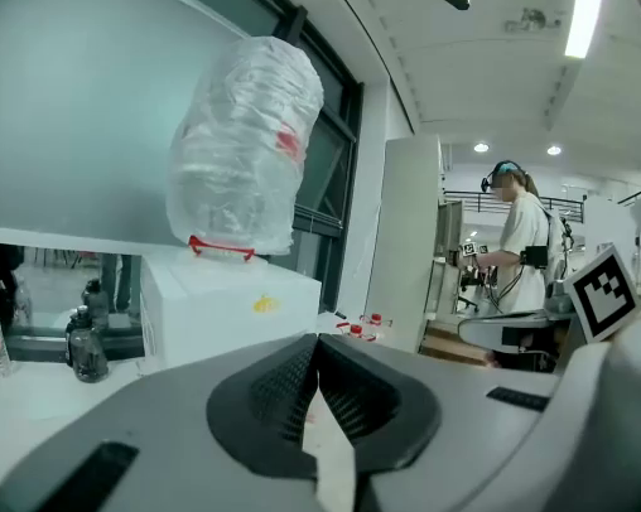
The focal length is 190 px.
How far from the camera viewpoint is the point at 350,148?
148.6 cm

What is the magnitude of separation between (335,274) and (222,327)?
1366 millimetres

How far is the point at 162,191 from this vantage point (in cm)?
61.3

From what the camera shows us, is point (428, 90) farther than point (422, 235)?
Yes

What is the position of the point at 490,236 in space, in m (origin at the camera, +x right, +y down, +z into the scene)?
(5.989, -0.561, 5.467)

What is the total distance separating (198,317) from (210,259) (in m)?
0.132

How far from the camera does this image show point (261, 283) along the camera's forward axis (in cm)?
28.0

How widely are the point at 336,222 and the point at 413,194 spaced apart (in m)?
0.612

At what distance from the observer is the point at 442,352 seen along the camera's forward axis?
1.591 meters

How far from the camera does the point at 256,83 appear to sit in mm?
236

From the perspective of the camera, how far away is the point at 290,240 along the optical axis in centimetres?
32.2

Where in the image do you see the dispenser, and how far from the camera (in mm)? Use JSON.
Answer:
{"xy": [230, 305], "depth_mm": 235}

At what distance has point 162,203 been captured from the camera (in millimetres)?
624

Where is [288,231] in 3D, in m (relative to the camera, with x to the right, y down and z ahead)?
(-0.055, -0.042, 0.318)

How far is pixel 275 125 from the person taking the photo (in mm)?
272

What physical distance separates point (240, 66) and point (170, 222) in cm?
31.0

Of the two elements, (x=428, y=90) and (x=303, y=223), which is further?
(x=428, y=90)
